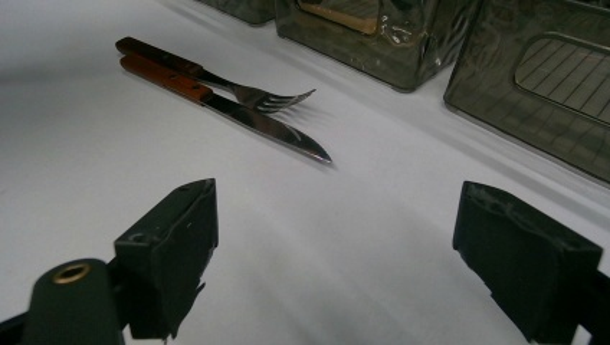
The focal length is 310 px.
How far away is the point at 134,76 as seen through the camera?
0.255 metres

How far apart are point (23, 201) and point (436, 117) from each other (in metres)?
0.251

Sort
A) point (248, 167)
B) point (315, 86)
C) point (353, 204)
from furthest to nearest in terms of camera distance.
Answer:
point (315, 86) > point (248, 167) > point (353, 204)

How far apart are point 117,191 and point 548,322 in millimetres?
190

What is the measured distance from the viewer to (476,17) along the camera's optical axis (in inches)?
6.77

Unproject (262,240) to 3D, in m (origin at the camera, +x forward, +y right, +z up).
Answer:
(0.150, -0.020, -0.033)

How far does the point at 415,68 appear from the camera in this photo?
21.5 centimetres

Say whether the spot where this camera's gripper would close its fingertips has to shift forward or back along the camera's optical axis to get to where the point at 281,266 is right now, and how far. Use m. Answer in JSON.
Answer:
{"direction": "forward", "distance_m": 0.028}

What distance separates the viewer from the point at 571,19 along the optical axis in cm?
14.3

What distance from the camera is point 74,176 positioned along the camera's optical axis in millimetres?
183

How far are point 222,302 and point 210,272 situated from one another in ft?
0.051

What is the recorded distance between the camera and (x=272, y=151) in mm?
191

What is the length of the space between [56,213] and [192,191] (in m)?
0.132

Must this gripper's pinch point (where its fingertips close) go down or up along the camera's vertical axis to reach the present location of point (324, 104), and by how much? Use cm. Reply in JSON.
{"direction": "up", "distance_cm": 5.5}

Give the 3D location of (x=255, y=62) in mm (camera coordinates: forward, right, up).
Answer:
(264, -42, 93)

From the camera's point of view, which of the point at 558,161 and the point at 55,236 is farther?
the point at 558,161

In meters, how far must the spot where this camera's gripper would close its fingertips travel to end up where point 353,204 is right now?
0.054

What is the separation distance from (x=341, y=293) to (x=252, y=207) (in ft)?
0.205

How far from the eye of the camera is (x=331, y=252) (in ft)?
0.474

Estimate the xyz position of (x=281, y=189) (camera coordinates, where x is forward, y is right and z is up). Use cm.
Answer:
(17.1, -1.3, -0.9)

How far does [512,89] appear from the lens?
177 mm

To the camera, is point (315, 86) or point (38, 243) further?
point (315, 86)

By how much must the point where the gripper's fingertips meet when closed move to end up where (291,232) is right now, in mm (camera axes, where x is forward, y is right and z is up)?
(40, -15, -23)

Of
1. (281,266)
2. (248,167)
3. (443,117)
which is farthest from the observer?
(443,117)

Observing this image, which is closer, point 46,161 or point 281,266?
point 281,266

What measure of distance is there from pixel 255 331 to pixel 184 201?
0.073m

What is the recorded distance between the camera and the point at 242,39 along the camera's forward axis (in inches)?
11.56
